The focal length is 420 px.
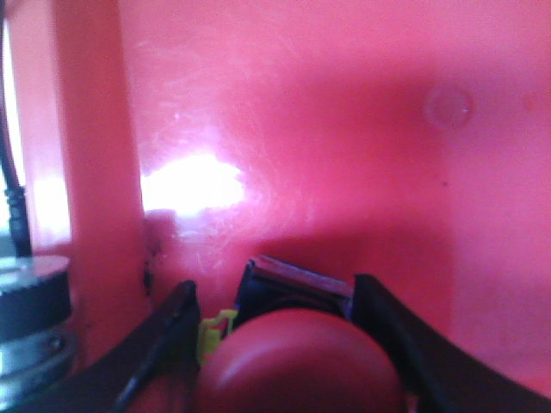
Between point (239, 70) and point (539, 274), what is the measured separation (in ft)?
0.43

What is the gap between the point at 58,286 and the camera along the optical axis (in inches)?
3.92

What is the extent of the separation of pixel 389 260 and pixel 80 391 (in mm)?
114

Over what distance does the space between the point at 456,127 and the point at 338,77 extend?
0.149ft

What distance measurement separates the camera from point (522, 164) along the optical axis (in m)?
0.15

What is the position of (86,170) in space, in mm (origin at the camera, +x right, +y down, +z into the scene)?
(-57, -8, 131)

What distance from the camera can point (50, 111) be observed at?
0.12 m

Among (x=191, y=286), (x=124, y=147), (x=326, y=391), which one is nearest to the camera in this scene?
(x=326, y=391)

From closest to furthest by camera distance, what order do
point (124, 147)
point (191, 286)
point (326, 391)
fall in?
1. point (326, 391)
2. point (191, 286)
3. point (124, 147)

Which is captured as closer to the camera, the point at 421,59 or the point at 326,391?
the point at 326,391

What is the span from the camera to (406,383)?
7.5 centimetres

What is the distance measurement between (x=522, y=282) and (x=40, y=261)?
0.16 meters

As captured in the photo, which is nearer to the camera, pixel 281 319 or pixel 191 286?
pixel 281 319

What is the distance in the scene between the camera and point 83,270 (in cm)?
12.4

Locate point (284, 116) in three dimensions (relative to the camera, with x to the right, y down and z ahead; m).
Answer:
(0.004, -0.029, 0.151)

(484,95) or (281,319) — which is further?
(484,95)

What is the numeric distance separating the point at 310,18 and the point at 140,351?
0.393ft

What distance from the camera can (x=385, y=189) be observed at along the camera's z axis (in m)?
0.15

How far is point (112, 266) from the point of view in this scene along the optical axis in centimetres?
13.7

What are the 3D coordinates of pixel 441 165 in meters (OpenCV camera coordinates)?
(0.060, -0.011, 0.152)

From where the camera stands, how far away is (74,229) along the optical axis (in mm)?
124

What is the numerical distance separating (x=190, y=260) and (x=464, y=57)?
0.395 ft

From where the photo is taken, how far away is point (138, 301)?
14.8cm
